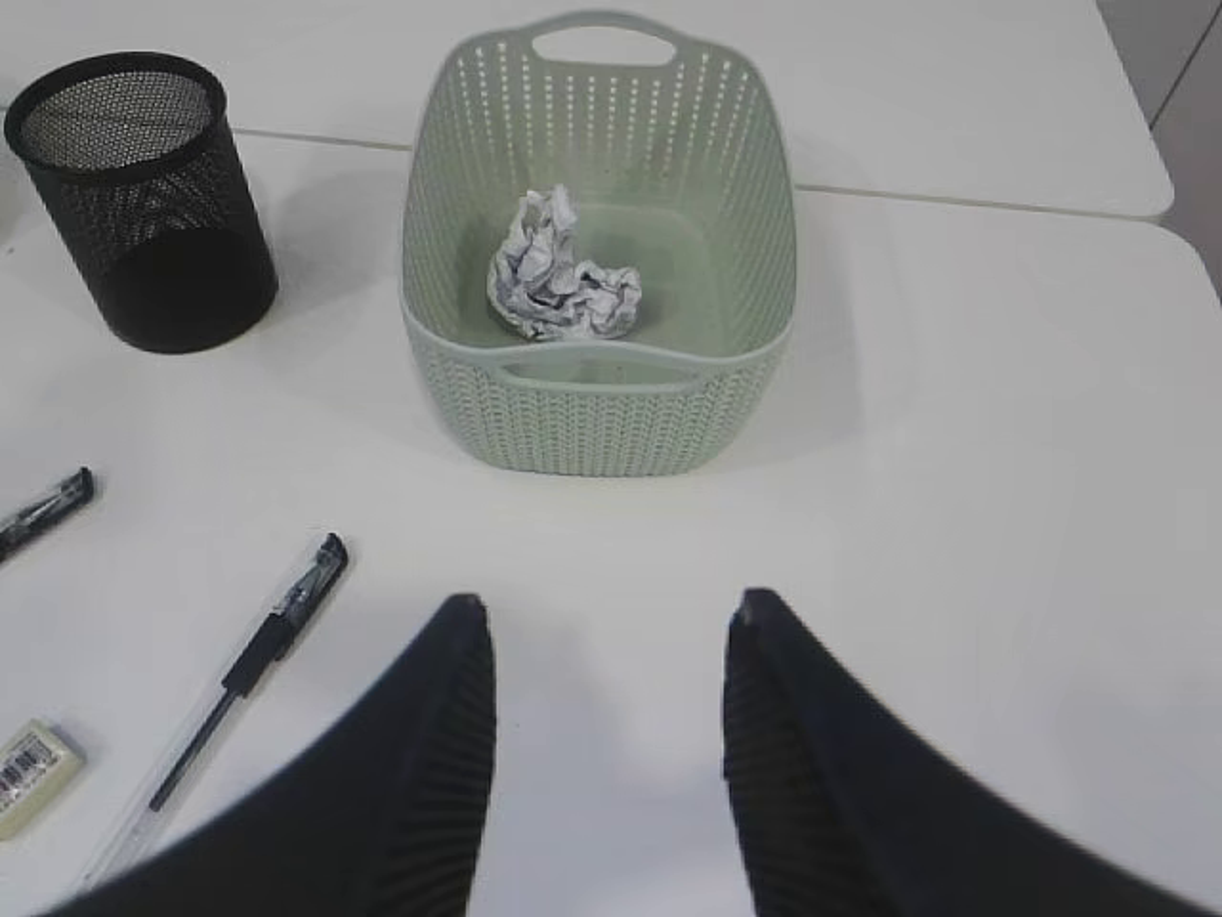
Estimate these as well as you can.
In this image, is the pen holder at (121, 138) narrower than 20 cm? Return a boolean.
true
